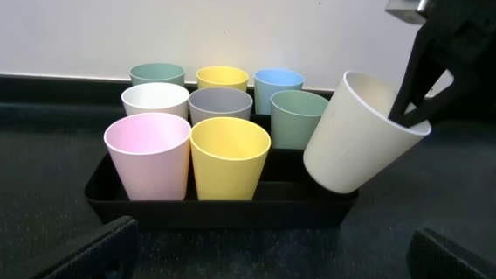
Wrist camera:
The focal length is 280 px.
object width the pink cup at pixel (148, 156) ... 6.7cm
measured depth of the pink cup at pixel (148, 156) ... 23.5cm
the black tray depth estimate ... 26.9cm
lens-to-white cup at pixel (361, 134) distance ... 21.1cm
